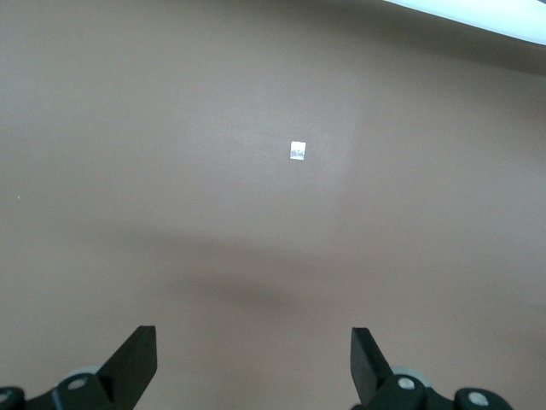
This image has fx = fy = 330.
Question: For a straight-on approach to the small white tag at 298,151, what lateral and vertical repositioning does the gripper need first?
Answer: Right: 0.048 m, then up: 0.124 m

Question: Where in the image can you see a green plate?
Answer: Green plate not visible

